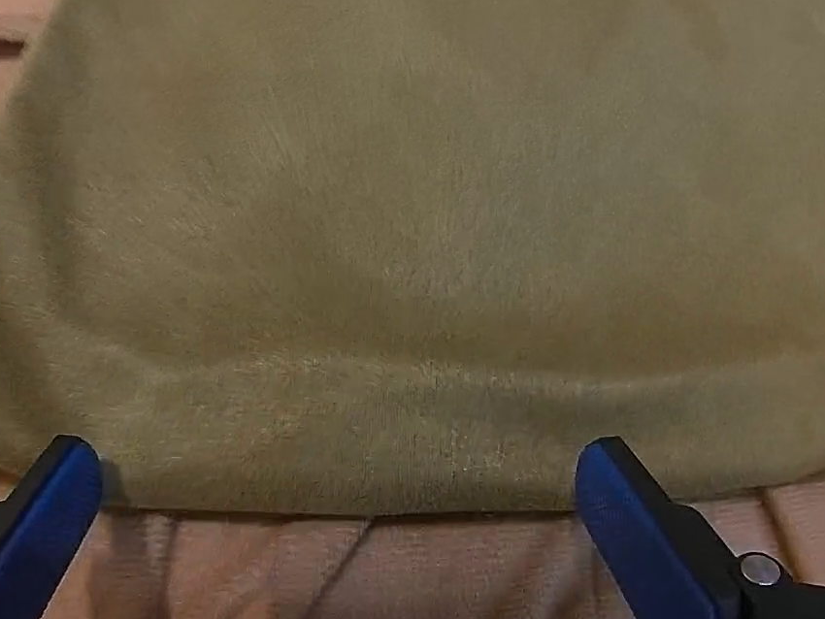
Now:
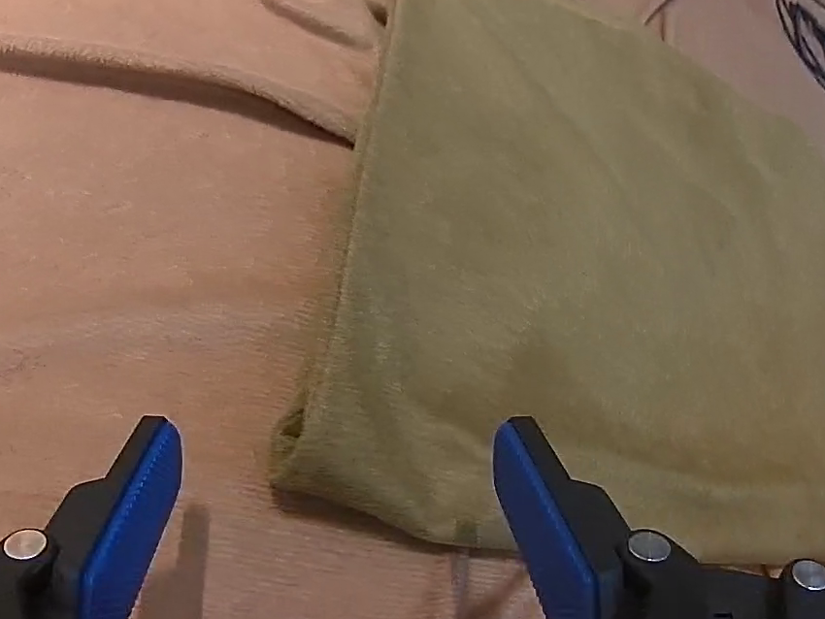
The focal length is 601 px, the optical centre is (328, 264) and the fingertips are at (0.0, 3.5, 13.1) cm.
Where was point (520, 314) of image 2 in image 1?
[250, 180]
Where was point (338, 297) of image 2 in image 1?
out of view
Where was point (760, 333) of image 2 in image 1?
[699, 136]
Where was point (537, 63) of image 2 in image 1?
out of view
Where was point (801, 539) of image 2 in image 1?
[807, 432]
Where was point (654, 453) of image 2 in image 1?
[488, 341]
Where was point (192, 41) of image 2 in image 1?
out of view
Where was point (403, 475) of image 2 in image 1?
[40, 416]
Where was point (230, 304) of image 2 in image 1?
out of view
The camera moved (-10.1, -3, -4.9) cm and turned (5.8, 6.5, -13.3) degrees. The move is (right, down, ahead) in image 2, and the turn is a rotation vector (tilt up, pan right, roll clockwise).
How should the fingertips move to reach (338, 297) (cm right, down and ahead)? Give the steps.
Same point in image 1: out of view, so can't triangulate
Depth ≈ 18.3 cm
Right of the camera = (x - centre x) * depth / focal length = (338 - 328) * 18.3 / 601 = 0.3 cm
Down from the camera = (y - centre y) * depth / focal length = (297 - 264) * 18.3 / 601 = 1.0 cm
Offset = (right, down, depth) - fingertips = (0.3, 1.0, 18.3) - (0.0, 3.5, 13.1) = (0.3, -2.5, 5.2) cm
If I closed now, would that point be between the fingertips? no
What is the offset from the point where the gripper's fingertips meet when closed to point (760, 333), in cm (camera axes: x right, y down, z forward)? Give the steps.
Same point in image 1: (699, 136)
Lens distortion: too large to triangulate
Depth ≈ 23.5 cm
Right of the camera ≈ 21.0 cm
Down from the camera ≈ 3.4 cm
Offset = (right, down, depth) - fingertips = (21.0, 3.4, 23.5) - (0.0, 3.5, 13.1) = (21.0, -0.1, 10.4) cm
If I closed now, would that point be between the fingertips? no
